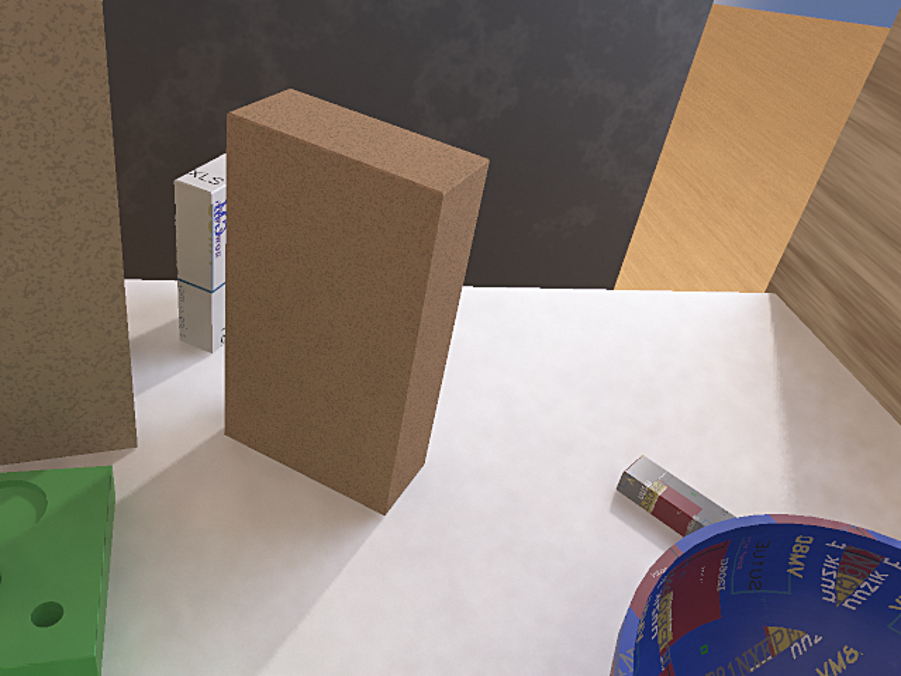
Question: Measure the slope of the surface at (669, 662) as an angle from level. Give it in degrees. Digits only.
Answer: 50

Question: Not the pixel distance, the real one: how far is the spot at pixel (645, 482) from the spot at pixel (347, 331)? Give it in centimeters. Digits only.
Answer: 18.9

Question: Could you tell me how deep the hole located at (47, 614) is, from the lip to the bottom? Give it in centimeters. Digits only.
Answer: 1.2

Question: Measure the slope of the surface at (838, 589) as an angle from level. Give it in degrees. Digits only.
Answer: 67

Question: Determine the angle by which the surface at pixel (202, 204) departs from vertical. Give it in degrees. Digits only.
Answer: 0

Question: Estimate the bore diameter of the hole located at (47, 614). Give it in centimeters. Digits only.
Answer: 1.1

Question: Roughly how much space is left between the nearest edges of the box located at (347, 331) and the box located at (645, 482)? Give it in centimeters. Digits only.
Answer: 10.8

